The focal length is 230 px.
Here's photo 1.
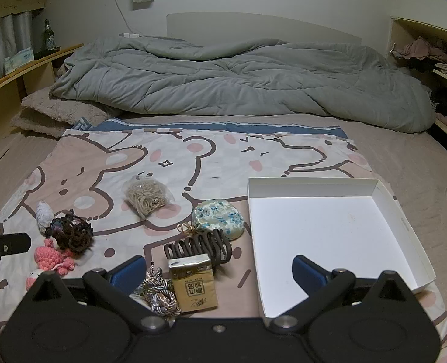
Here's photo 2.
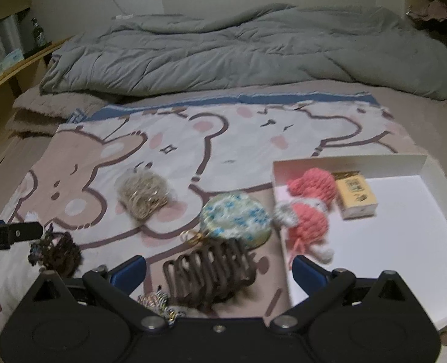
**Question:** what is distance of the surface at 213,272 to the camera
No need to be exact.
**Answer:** I'd say 214 millimeters.

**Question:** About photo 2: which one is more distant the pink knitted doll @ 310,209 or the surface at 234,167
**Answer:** Probably the surface at 234,167.

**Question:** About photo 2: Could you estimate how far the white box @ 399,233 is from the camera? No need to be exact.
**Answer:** That's 247 millimeters.

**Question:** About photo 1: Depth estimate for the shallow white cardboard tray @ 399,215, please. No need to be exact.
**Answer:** 355 millimeters or so.

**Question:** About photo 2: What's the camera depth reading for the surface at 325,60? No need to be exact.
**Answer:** It's about 622 millimeters away.

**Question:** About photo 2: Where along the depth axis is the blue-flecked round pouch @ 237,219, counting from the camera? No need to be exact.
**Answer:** Close to 277 millimeters.

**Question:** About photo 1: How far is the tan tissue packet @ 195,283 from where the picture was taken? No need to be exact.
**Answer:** Its depth is about 262 millimeters.

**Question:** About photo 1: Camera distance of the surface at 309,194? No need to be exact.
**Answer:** About 451 millimeters.

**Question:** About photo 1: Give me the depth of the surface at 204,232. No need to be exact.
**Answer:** Approximately 334 millimeters.

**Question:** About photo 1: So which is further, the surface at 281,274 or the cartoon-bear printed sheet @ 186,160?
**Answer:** It would be the cartoon-bear printed sheet @ 186,160.

